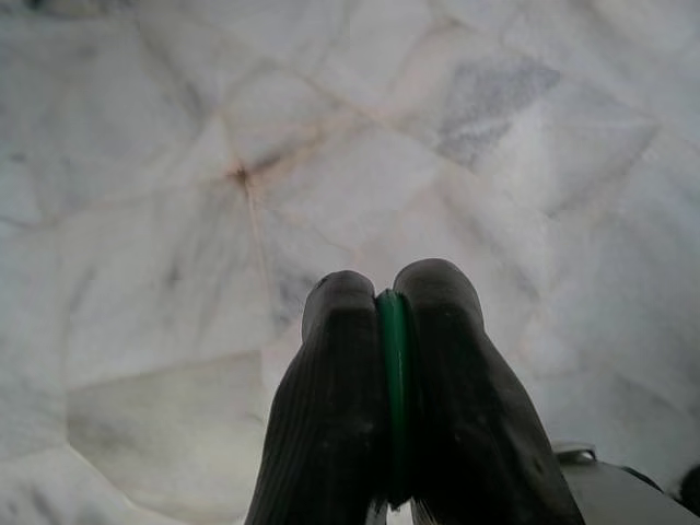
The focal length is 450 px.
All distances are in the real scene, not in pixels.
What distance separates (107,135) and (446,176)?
0.650 metres

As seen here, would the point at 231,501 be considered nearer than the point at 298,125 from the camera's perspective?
Yes

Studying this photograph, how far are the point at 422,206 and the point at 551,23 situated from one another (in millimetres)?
432

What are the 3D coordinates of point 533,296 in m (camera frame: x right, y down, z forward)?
(0.272, 0.053, 0.676)

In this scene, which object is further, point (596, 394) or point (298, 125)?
point (298, 125)

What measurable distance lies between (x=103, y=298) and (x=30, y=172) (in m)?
0.305

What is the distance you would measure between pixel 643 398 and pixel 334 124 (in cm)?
64.9

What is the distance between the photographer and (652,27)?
2.625 ft

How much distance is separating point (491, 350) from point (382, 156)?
2.367 ft

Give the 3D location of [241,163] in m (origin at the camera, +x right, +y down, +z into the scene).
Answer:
(-0.207, -0.179, 0.800)

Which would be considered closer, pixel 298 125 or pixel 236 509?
pixel 236 509

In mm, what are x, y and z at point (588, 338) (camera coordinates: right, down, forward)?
(345, 112, 651)

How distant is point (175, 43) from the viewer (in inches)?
34.27

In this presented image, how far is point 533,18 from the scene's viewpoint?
809 millimetres

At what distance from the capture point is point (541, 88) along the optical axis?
769mm

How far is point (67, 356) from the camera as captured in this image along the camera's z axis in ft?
2.588

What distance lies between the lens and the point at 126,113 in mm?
853

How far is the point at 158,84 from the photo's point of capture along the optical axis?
85.6 cm

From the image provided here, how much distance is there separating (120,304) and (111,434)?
21.9 centimetres

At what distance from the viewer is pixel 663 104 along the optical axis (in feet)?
2.474

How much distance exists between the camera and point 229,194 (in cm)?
78.9
